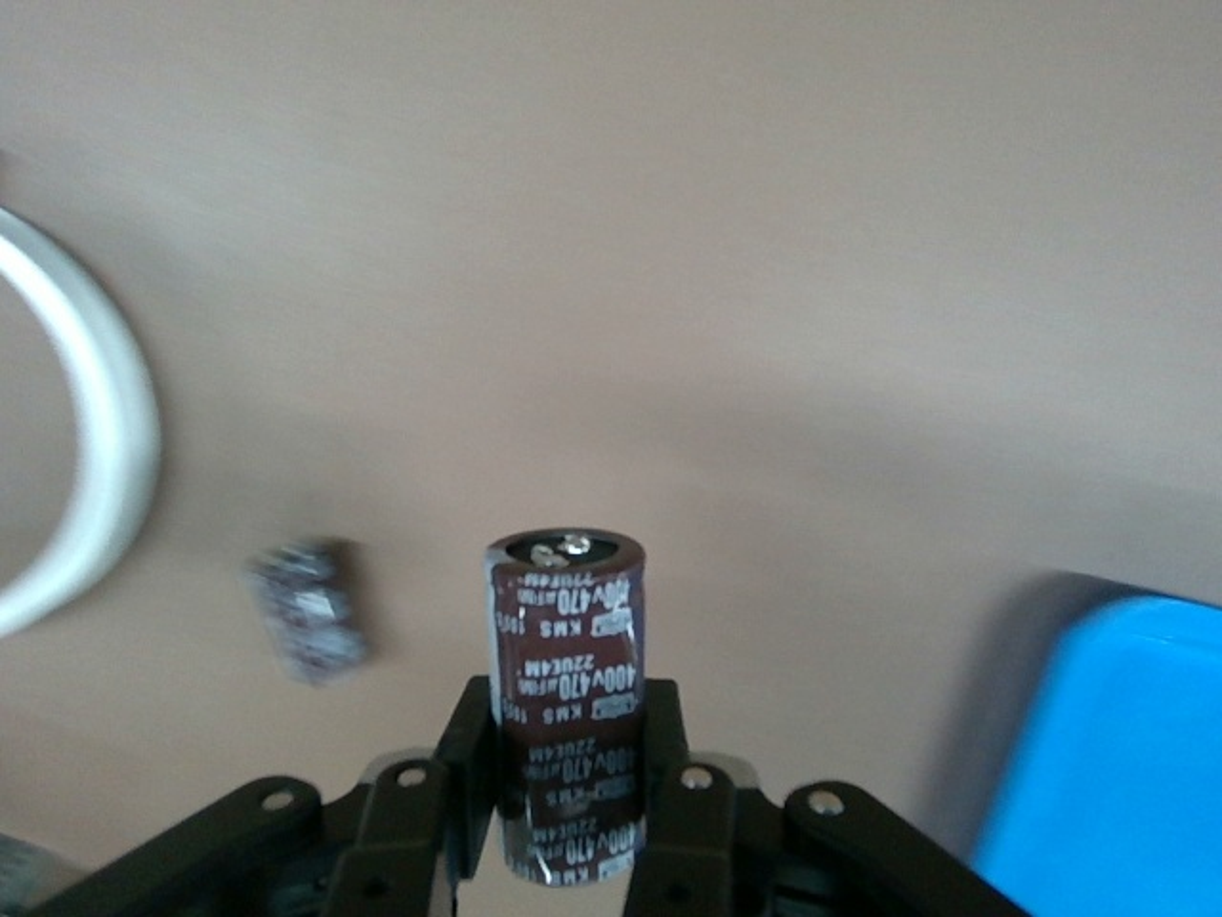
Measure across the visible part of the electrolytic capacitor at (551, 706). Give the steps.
True size ≈ 2.8 cm
Endpoints: (491, 706), (642, 706)
Size in the image = 642 - 491 = 151 px
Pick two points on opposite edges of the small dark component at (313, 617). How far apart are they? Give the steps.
True size ≈ 5.2 cm
Endpoints: (295, 545), (329, 680)
Size in the image = √((329 - 295)² + (680 - 545)²) = 139 px
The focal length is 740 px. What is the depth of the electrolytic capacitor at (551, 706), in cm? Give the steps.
Depth = focal length × true size / size in the image = 740 × 2.8 / 151 = 13.7 cm
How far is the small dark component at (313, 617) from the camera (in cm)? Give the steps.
Depth = focal length × true size / size in the image = 740 × 5.2 / 139 = 27.7 cm
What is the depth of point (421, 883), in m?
0.086
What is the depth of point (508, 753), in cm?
13.6
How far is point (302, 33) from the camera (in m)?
0.251
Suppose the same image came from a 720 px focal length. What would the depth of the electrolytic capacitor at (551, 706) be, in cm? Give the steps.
Depth = focal length × true size / size in the image = 720 × 2.8 / 151 = 13.4 cm
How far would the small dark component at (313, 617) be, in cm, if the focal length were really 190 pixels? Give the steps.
Depth = focal length × true size / size in the image = 190 × 5.2 / 139 = 7.1 cm
